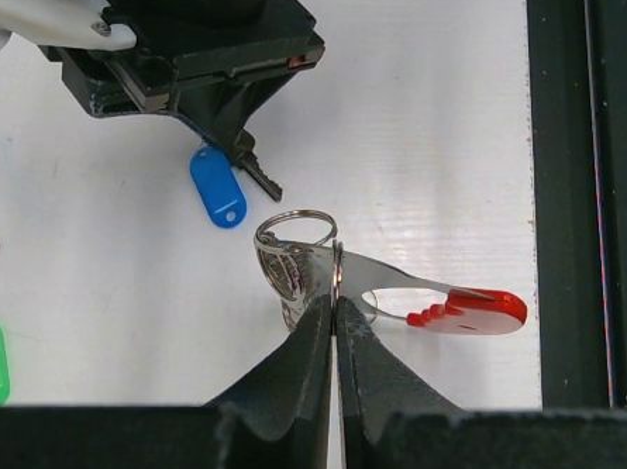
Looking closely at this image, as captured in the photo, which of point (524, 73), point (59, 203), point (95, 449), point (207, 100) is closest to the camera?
point (95, 449)

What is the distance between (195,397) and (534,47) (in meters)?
0.262

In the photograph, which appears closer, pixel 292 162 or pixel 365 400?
pixel 365 400

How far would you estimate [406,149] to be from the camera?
0.971ft

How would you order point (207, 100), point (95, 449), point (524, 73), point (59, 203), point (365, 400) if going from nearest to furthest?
point (95, 449) → point (365, 400) → point (207, 100) → point (524, 73) → point (59, 203)

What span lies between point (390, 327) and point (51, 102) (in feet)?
0.786

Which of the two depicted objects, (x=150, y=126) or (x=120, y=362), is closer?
(x=120, y=362)

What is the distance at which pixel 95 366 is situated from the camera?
0.295 metres

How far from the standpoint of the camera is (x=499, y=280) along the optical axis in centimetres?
27.3

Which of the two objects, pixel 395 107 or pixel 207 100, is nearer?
pixel 207 100

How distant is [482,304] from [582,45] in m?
0.189

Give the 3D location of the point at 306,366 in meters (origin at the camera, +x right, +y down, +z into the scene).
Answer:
(-0.001, 0.023, 0.096)

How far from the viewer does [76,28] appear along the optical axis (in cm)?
17.2

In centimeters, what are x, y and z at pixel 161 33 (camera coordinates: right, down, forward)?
(-5.0, -6.7, 18.6)

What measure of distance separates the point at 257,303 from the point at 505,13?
0.691 ft

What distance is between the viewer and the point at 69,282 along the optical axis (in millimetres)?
309

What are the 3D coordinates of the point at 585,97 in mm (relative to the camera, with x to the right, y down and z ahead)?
(146, -74, 291)

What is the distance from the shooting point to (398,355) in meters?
0.273

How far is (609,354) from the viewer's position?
0.259m

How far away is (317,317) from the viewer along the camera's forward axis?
126 millimetres

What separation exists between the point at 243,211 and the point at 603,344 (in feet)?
0.639

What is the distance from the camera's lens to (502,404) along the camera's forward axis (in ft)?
0.854

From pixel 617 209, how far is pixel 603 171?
22mm
